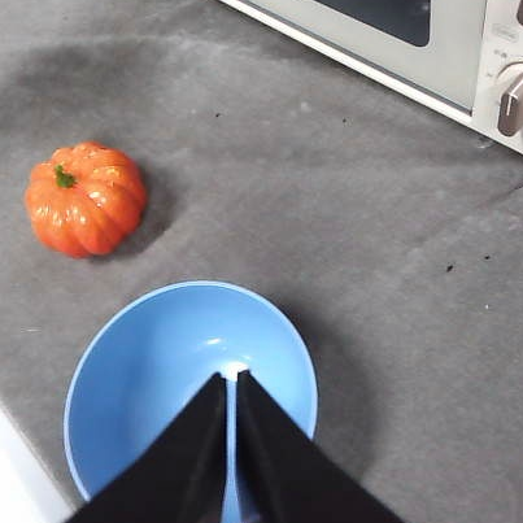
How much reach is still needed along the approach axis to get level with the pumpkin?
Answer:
27.3 cm.
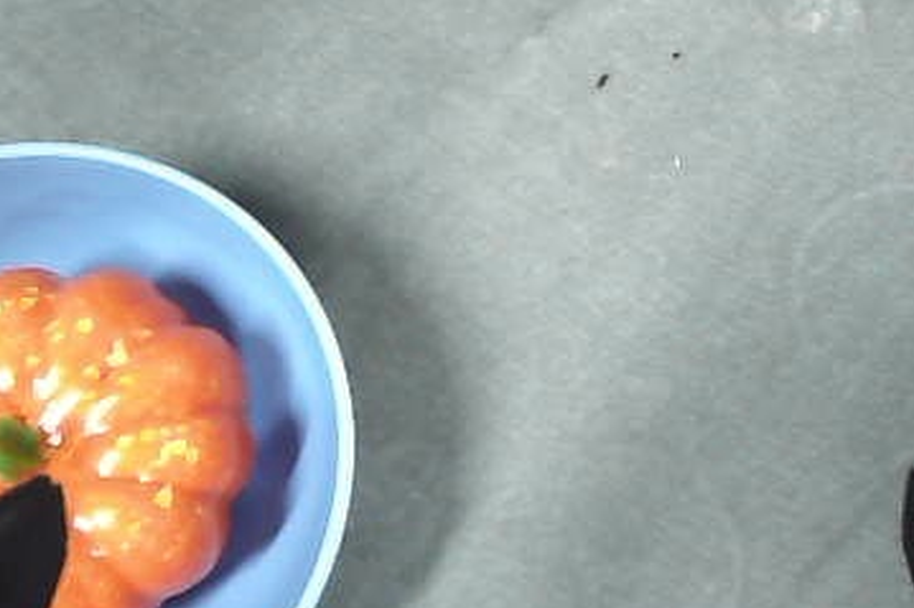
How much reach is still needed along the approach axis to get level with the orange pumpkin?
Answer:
10.5 cm.
